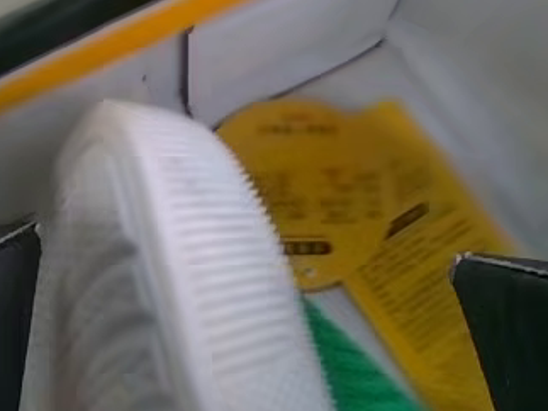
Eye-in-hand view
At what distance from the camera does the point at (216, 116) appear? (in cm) 17 cm
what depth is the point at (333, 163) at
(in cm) 17 cm
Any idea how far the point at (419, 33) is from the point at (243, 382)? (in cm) 12 cm
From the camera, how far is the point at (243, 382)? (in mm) 92 mm
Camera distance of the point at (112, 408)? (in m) 0.09 m
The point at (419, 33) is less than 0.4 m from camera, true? yep
